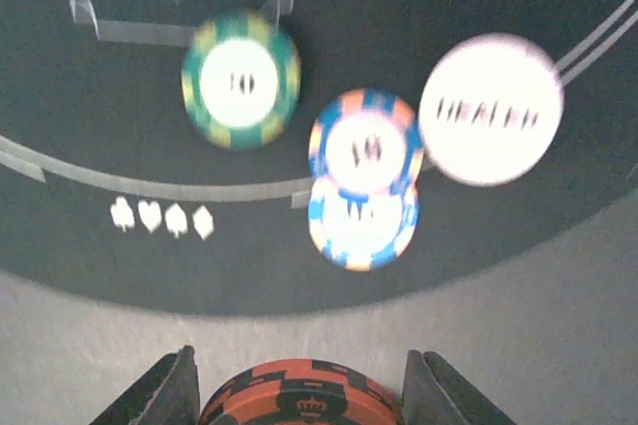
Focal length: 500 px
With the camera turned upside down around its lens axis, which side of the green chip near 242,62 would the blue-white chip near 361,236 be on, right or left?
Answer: left
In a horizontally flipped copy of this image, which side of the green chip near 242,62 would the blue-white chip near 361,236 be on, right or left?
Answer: left
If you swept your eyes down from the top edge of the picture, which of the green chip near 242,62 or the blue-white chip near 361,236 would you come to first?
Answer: the green chip
